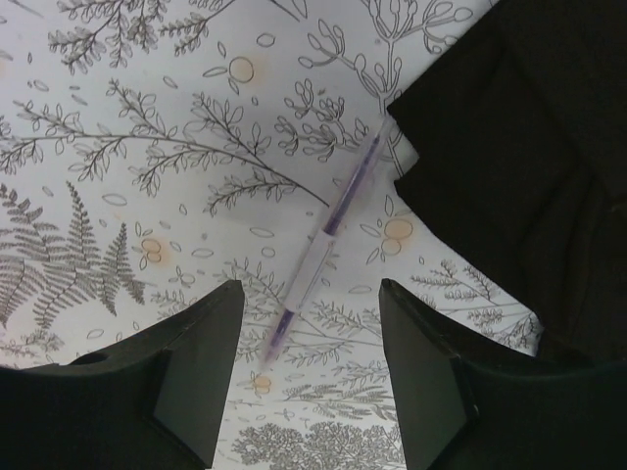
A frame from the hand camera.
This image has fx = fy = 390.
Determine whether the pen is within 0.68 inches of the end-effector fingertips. No
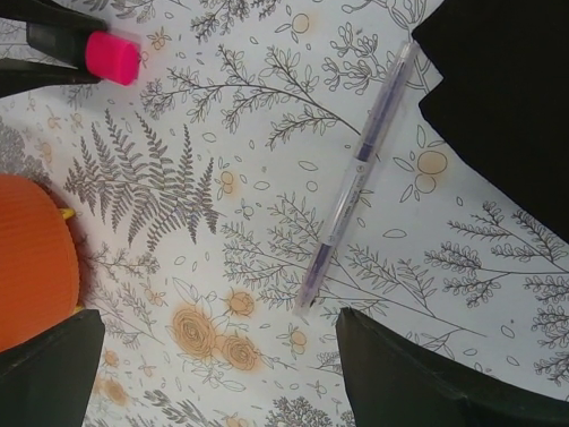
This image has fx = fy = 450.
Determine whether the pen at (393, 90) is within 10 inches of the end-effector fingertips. Yes
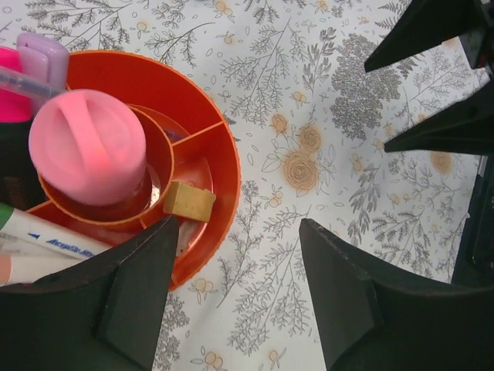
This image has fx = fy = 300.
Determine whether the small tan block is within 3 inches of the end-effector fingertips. Yes
